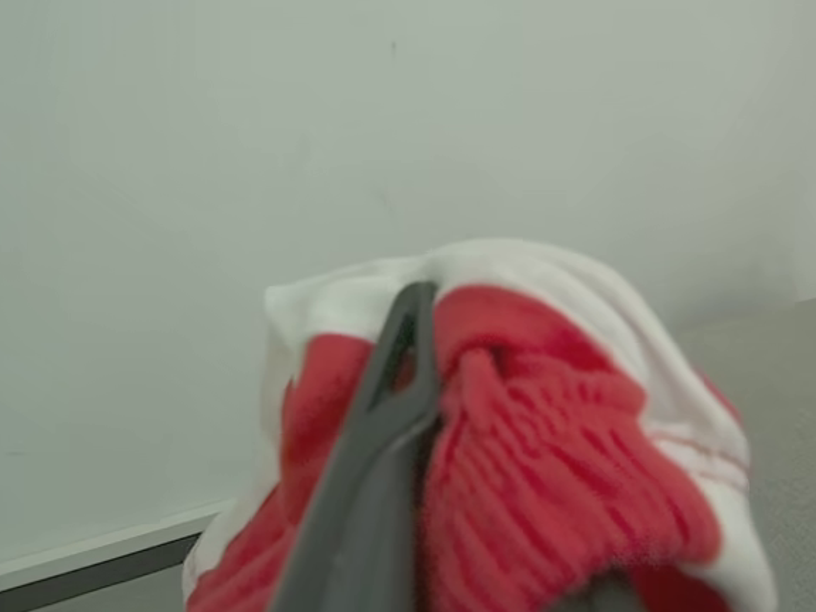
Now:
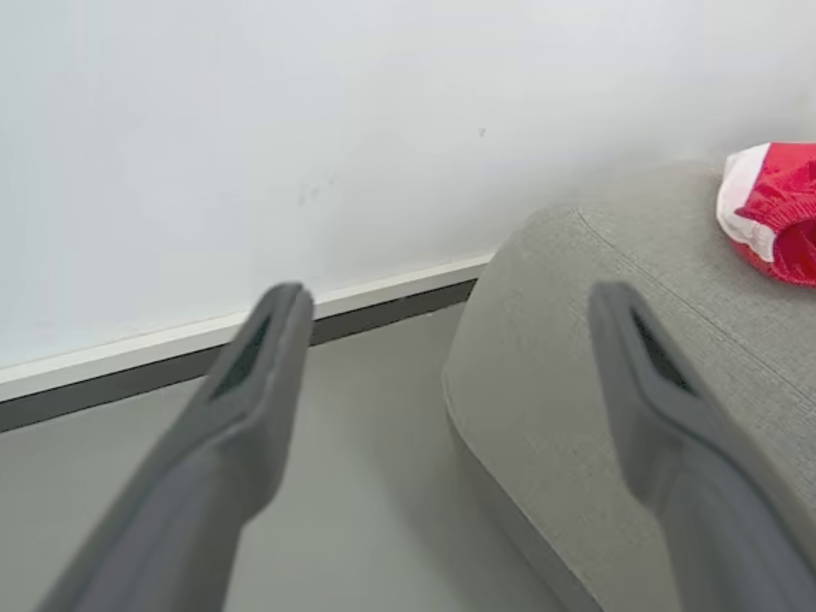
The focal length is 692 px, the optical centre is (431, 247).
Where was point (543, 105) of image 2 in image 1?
hidden
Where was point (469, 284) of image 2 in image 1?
hidden
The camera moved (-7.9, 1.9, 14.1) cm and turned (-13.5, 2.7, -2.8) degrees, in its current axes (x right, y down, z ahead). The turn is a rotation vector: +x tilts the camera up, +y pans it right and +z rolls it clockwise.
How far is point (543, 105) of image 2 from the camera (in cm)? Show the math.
Match in image 1: hidden, so can't triangulate
Estimated depth ≈ 78.9 cm
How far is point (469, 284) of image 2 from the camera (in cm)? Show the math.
Match in image 1: hidden, so can't triangulate
Estimated depth ≈ 89.5 cm
